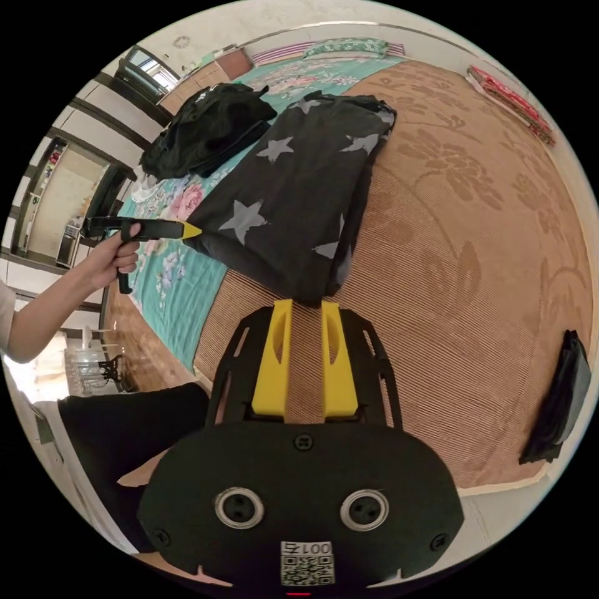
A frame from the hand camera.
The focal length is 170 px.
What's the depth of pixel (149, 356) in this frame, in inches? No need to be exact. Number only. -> 51
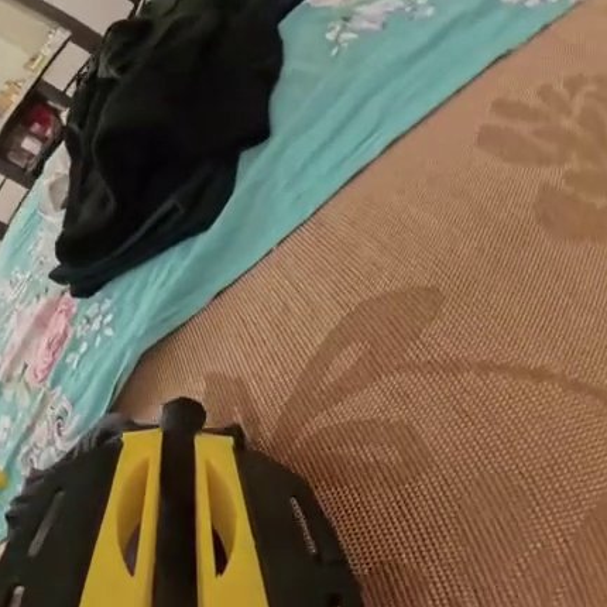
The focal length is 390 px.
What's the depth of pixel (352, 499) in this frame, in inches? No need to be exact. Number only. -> 7
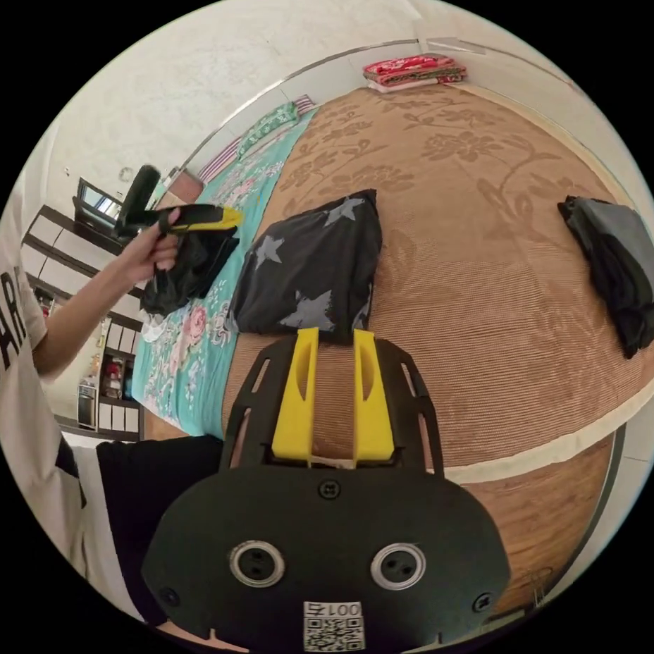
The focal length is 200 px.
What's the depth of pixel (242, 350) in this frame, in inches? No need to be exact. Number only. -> 15
